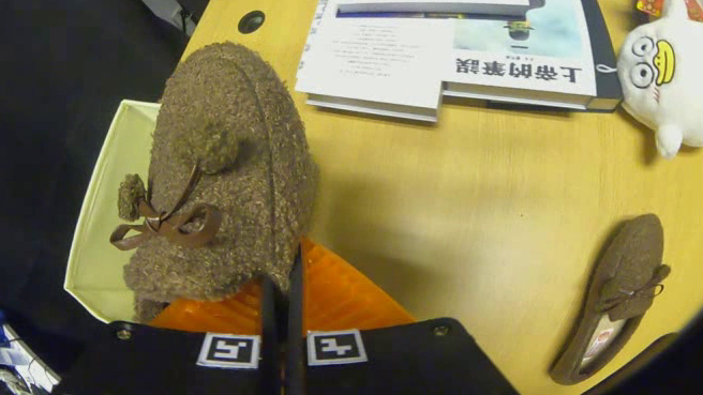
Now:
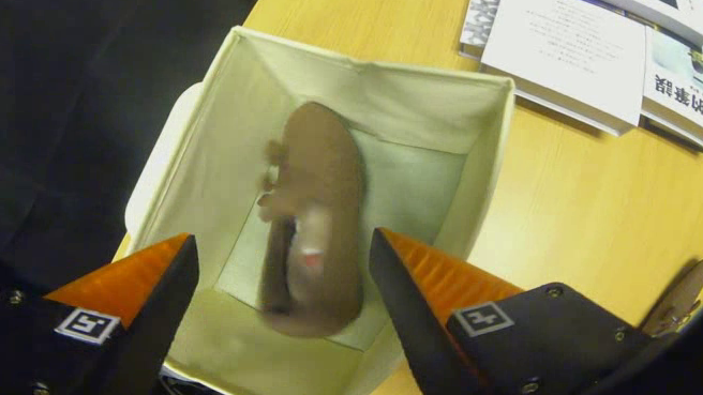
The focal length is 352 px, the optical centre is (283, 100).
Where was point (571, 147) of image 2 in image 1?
[404, 140]
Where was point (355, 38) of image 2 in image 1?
hidden
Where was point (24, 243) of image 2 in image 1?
[33, 295]
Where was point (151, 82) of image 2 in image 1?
hidden
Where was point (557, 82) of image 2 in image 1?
[353, 91]
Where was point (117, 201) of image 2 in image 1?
hidden
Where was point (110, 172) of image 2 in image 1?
hidden
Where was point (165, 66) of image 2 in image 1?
hidden
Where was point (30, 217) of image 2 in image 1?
[35, 272]
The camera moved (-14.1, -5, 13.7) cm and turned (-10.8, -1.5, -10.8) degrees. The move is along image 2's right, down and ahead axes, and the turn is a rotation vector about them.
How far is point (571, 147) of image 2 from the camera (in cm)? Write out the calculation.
In image 1: (404, 140)
Lens distortion: too large to triangulate
Depth by eye ≈ 26.9 cm
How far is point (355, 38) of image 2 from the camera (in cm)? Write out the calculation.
In image 1: hidden, so can't triangulate
Depth by eye ≈ 43.3 cm
